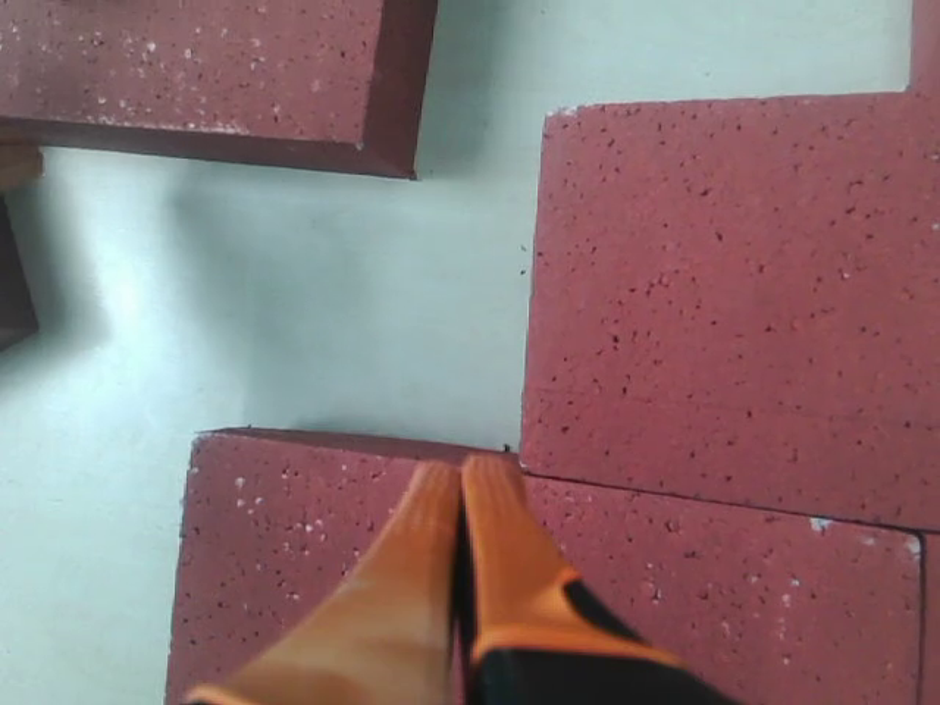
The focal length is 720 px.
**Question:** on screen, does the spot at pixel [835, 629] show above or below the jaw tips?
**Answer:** The spot at pixel [835, 629] appears below the jaw tips in the image.

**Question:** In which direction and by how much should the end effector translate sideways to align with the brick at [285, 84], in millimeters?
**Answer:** Maybe 60 mm to the left.

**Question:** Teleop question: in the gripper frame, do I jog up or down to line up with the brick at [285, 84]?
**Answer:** Move up.

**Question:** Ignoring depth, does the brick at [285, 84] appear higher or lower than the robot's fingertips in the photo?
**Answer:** In the photo, the brick at [285, 84] appears higher than the robot's fingertips.

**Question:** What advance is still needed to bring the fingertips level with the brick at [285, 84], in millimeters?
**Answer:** Still 160 mm.

